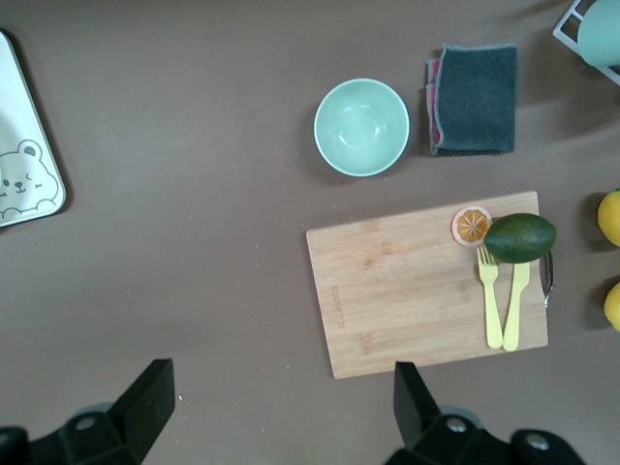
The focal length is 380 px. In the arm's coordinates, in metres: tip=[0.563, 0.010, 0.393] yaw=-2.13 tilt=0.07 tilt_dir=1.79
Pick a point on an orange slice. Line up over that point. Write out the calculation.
Orange slice: pixel (472, 226)
Spot straight below the gripper: (315, 231)
Gap right in the image ≈ 0.223 m
Gap up in the image ≈ 0.007 m
Image right, in the arm's axes = (cos(yaw), sin(yaw)) = (cos(-2.13), sin(-2.13)) = (-0.531, -0.848)
Image up, in the arm's axes = (-sin(yaw), cos(yaw)) = (0.848, -0.531)
Move = gap right × image right + gap up × image up = 0.223 × (-0.531, -0.848) + 0.007 × (0.848, -0.531) = (-0.112, -0.193) m
Goal = tip + move = (0.563, 0.010) + (-0.112, -0.193) = (0.451, -0.183) m
Distance to move = √((-0.112)² + (-0.193)²) = 0.223 m
Already lined up (within 0.02 m)? 0.223 ≥ 0.02, so no
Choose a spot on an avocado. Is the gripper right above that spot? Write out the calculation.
Avocado: pixel (521, 238)
Spot straight below the gripper: (315, 231)
Gap right in the image ≈ 0.266 m
Gap up in the image ≈ -0.001 m
Image right, in the arm's axes = (cos(yaw), sin(yaw)) = (cos(-2.13), sin(-2.13)) = (-0.531, -0.848)
Image up, in the arm's axes = (-sin(yaw), cos(yaw)) = (0.848, -0.531)
Move = gap right × image right + gap up × image up = 0.266 × (-0.531, -0.848) + (-0.001) × (0.848, -0.531) = (-0.142, -0.225) m
Goal = tip + move = (0.563, 0.010) + (-0.142, -0.225) = (0.421, -0.215) m
Distance to move = √((-0.142)² + (-0.225)²) = 0.266 m
Lined up (within 0.02 m)? 0.266 ≥ 0.02, so no
